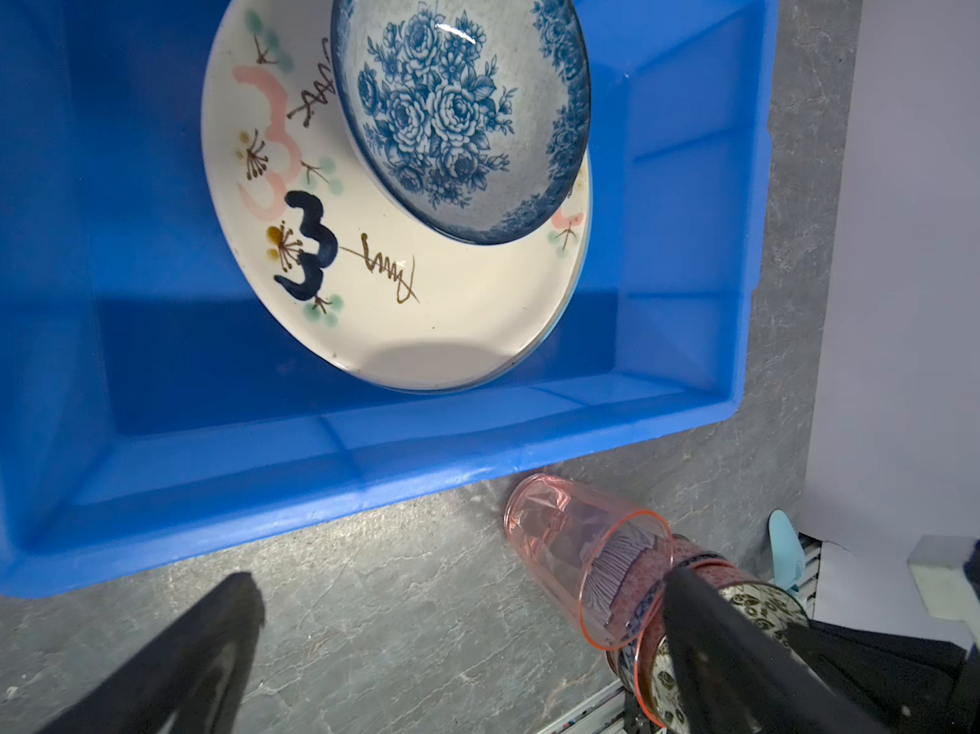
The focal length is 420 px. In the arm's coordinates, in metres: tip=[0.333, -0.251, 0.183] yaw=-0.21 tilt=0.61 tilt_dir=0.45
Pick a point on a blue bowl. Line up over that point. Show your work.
Blue bowl: pixel (456, 121)
Spot straight below the gripper: (356, 487)
Offset right in the image ≈ 0.066 m
Offset up in the image ≈ 0.151 m
Image right, in the arm's axes = (cos(yaw), sin(yaw)) = (cos(-0.21), sin(-0.21)) = (0.978, -0.208)
Image up, in the arm's axes = (-sin(yaw), cos(yaw)) = (0.208, 0.978)
Move = offset right · image right + offset up · image up = 0.066 · (0.978, -0.208) + 0.151 · (0.208, 0.978) = (0.096, 0.134) m
Target = tip + move = (0.333, -0.251) + (0.096, 0.134) = (0.429, -0.117) m
Distance to move = √(0.096² + 0.134²) = 0.165 m
Lined up already (within 0.02 m)? 0.165 ≥ 0.02, so no
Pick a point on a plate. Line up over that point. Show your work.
Plate: pixel (429, 319)
Spot straight below the gripper: (356, 487)
Offset right in the image ≈ 0.058 m
Offset up in the image ≈ 0.058 m
Image right, in the arm's axes = (cos(yaw), sin(yaw)) = (cos(-0.21), sin(-0.21)) = (0.978, -0.208)
Image up, in the arm's axes = (-sin(yaw), cos(yaw)) = (0.208, 0.978)
Move = offset right · image right + offset up · image up = 0.058 · (0.978, -0.208) + 0.058 · (0.208, 0.978) = (0.069, 0.045) m
Target = tip + move = (0.333, -0.251) + (0.069, 0.045) = (0.402, -0.206) m
Distance to move = √(0.069² + 0.045²) = 0.082 m
Lined up already (within 0.02 m)? 0.082 ≥ 0.02, so no
